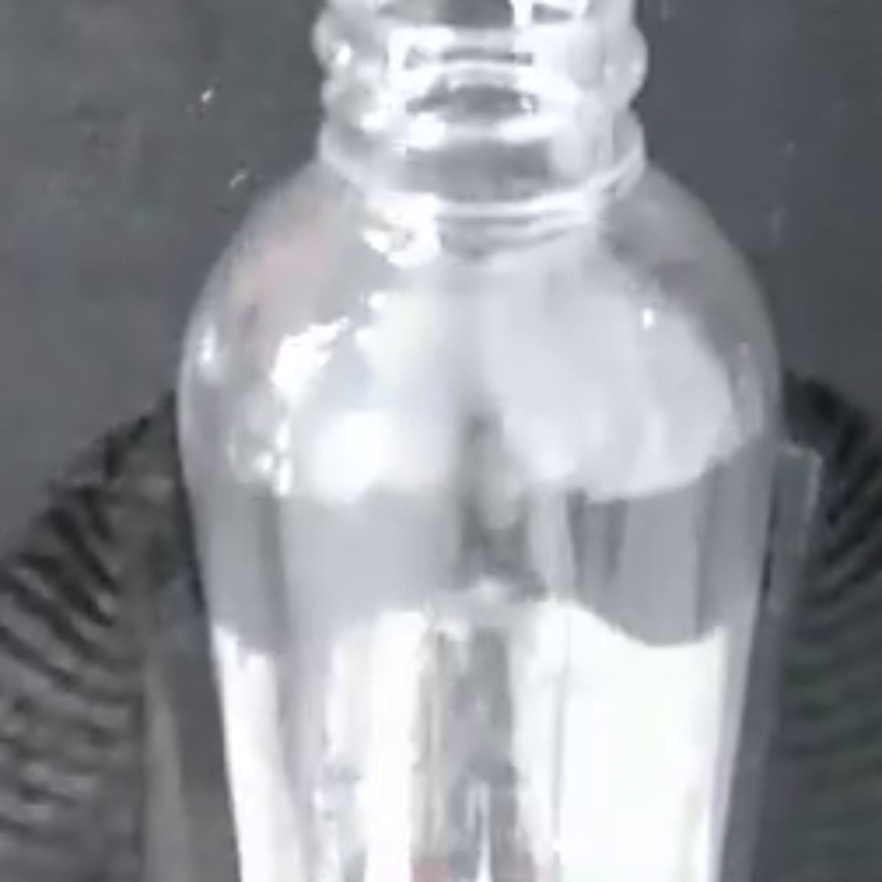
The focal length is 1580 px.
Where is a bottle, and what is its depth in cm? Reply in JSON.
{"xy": [477, 372], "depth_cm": 10.3}
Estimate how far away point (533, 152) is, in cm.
10.3
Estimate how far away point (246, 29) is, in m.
0.199
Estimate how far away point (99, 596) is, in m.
0.103
